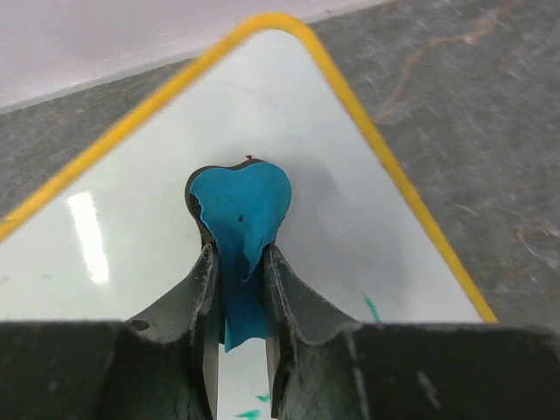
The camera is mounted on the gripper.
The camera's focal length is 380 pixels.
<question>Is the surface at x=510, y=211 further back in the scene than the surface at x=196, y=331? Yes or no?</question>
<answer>Yes</answer>
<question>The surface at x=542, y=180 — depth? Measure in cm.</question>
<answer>Approx. 25.6 centimetres</answer>
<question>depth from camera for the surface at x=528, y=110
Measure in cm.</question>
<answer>Approx. 27.5 centimetres</answer>
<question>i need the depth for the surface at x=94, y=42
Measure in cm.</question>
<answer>Approx. 39.1 centimetres</answer>
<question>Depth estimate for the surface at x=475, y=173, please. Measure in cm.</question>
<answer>Approx. 26.9 centimetres</answer>
